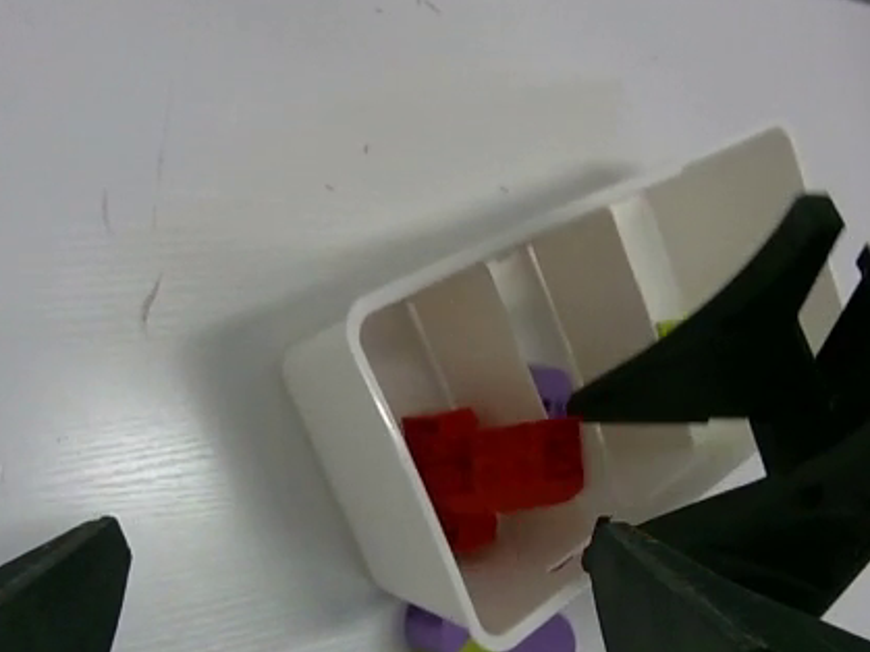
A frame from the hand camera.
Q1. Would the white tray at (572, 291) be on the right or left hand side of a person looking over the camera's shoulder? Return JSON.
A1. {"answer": "right"}

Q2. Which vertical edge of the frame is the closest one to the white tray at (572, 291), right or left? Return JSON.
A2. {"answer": "right"}

